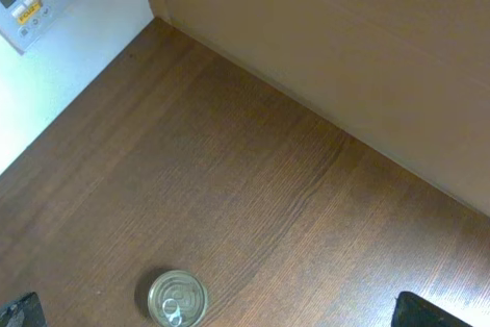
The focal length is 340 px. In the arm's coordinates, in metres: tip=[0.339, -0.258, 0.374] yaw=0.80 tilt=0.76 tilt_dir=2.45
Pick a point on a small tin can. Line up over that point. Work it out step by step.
Small tin can: pixel (178, 301)
Spot straight below the gripper: (243, 303)
Gap right in the image ≈ -0.083 m
Gap up in the image ≈ 0.002 m
Image right, in the arm's axes = (cos(yaw), sin(yaw)) = (cos(0.80), sin(0.80)) = (0.697, 0.717)
Image up, in the arm's axes = (-sin(yaw), cos(yaw)) = (-0.717, 0.697)
Move = gap right × image right + gap up × image up = -0.083 × (0.697, 0.717) + 0.002 × (-0.717, 0.697) = (-0.059, -0.058) m
Target = tip + move = (0.339, -0.258) + (-0.059, -0.058) = (0.280, -0.316) m
Length of the move = √((-0.059)² + (-0.058)²) = 0.083 m
Already lined up (within 0.02 m)? 0.083 ≥ 0.02, so no
